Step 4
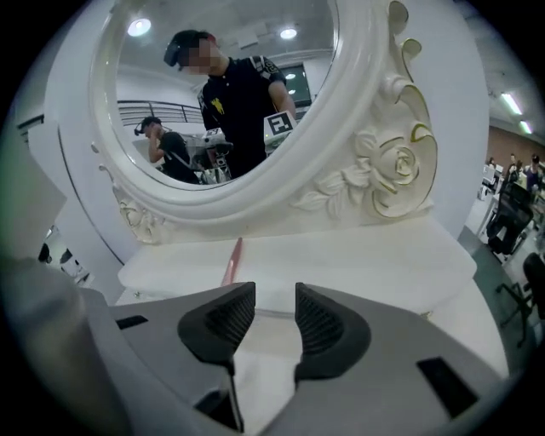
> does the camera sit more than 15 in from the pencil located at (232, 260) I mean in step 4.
No
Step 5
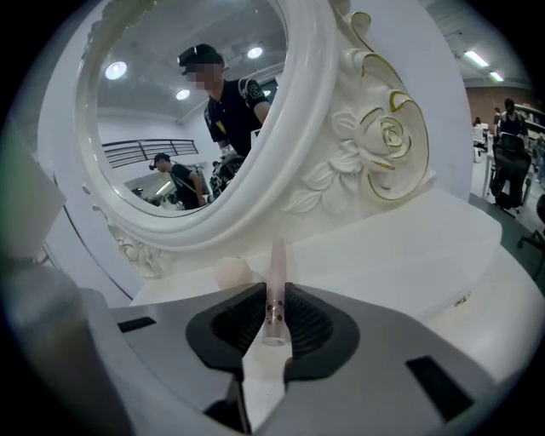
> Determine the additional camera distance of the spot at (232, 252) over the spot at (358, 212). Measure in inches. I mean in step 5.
Roughly 1.6 in farther from the camera.
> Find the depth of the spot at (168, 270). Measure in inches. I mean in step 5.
Close to 9.4 in.
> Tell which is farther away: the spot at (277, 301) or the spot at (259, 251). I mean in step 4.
Probably the spot at (259, 251).
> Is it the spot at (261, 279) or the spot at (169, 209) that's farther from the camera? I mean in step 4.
The spot at (169, 209) is the farther one.
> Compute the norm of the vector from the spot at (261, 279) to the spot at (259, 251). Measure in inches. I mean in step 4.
2.0 in or so.
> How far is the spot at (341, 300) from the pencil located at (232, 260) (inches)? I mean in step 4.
Straight line: 6.0 in.
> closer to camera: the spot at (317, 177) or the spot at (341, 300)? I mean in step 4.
The spot at (341, 300), I think.
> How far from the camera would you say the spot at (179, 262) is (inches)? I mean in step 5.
Somewhere near 8.9 in.
